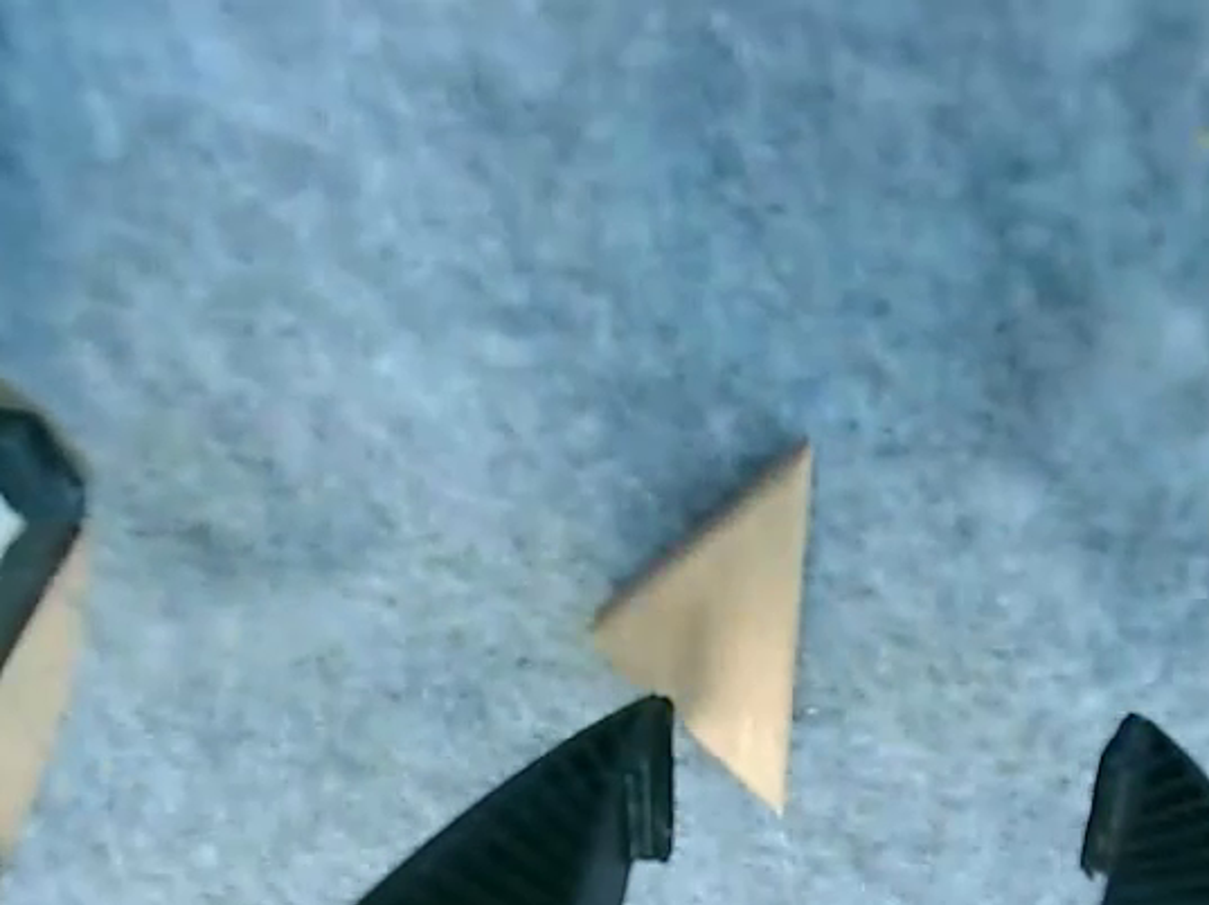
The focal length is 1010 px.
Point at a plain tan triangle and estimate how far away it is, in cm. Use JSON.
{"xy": [703, 631], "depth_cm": 11.8}
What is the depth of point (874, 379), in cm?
11.1
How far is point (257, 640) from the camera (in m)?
0.128
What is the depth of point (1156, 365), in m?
0.109
